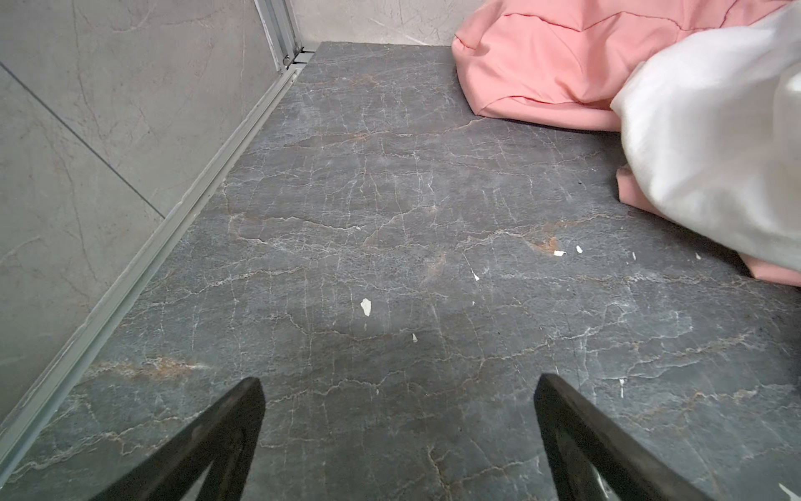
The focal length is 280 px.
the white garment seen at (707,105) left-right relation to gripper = right
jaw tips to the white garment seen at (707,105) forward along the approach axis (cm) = 12.6
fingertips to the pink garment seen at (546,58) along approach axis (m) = 0.229
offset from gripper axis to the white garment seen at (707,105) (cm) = right by 19.4, up by 7.9
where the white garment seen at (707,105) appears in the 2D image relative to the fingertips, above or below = above
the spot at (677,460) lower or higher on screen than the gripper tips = lower
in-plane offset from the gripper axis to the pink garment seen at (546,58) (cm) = right by 13.5, up by 11.1
